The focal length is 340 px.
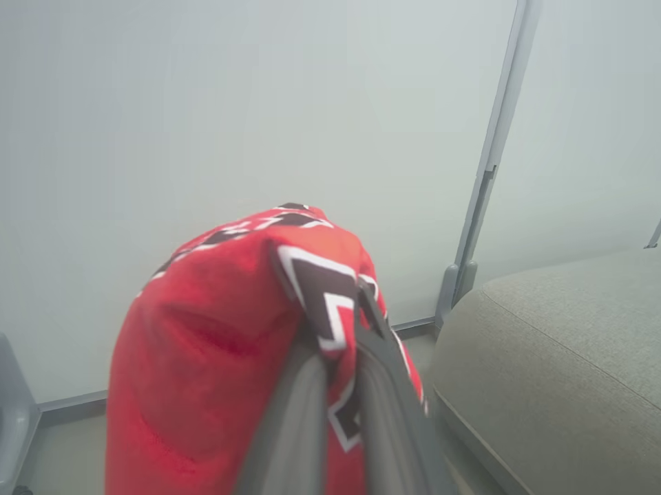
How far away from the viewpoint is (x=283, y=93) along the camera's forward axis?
559 mm

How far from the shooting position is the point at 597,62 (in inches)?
31.74

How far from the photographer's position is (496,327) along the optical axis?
51.4 cm

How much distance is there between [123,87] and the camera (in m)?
0.47

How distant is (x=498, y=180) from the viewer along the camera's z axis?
0.84 meters

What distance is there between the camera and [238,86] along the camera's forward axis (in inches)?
20.78

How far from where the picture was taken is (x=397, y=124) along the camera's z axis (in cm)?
66.8

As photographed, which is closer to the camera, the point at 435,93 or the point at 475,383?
the point at 475,383

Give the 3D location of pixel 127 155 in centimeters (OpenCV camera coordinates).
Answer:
(-29.6, -13.5, 50.3)

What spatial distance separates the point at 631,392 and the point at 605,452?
78 mm

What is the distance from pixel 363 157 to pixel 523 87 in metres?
0.43

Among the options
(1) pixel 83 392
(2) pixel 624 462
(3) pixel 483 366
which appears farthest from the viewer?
(1) pixel 83 392

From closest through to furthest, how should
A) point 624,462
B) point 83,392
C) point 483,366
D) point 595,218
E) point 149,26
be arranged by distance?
point 624,462 < point 149,26 < point 483,366 < point 83,392 < point 595,218

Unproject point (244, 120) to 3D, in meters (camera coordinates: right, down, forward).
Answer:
(-0.137, -0.202, 0.550)

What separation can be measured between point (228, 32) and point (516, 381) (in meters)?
0.66

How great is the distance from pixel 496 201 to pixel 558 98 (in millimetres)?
289

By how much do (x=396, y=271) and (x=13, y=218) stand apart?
705 millimetres

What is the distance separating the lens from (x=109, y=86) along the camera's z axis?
46.4 cm

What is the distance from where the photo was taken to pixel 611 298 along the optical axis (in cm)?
49.5

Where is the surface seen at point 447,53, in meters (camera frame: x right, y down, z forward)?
(0.226, -0.375, 0.649)

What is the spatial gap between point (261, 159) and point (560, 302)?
1.756 ft

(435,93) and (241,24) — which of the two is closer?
(241,24)

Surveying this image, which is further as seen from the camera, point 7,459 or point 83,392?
point 83,392
